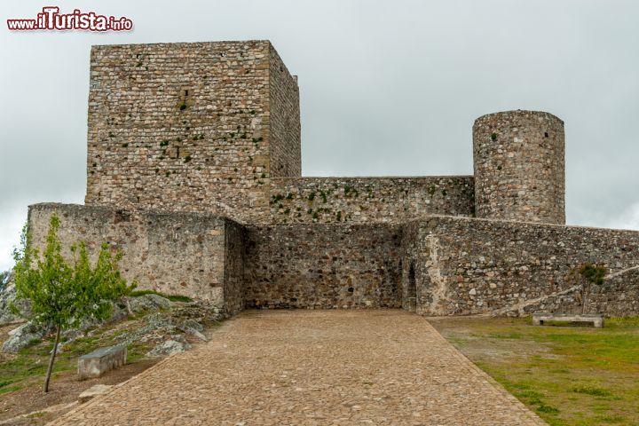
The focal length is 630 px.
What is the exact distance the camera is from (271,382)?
945cm

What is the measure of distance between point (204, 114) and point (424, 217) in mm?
11212

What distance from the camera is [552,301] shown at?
1817 cm

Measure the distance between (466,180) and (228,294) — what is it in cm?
1051

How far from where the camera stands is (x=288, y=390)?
889 cm

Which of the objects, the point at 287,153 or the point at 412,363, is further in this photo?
the point at 287,153

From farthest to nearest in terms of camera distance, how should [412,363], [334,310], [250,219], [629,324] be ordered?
[250,219] > [334,310] > [629,324] > [412,363]

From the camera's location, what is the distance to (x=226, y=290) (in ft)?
61.6

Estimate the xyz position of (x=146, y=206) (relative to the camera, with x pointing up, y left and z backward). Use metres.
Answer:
(0.27, 6.95, -25.50)

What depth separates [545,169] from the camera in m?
22.3

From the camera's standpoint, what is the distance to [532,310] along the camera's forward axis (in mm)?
18219

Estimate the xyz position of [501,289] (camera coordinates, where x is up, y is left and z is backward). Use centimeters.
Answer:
(-223, -529, -1836)

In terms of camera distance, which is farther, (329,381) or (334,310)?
(334,310)

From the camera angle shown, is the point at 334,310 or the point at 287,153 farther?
the point at 287,153

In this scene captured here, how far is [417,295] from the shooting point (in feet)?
61.8

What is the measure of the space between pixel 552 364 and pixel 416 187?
14.1 metres

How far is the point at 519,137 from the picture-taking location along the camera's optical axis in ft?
72.5

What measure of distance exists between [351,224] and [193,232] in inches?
224

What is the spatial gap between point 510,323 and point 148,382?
409 inches

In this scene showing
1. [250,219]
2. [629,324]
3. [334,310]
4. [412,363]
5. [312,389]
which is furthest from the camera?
[250,219]

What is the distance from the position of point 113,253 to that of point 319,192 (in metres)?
8.64

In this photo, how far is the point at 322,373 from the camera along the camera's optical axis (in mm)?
10070

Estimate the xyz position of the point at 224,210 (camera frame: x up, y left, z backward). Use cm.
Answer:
(9, 374, -2508)
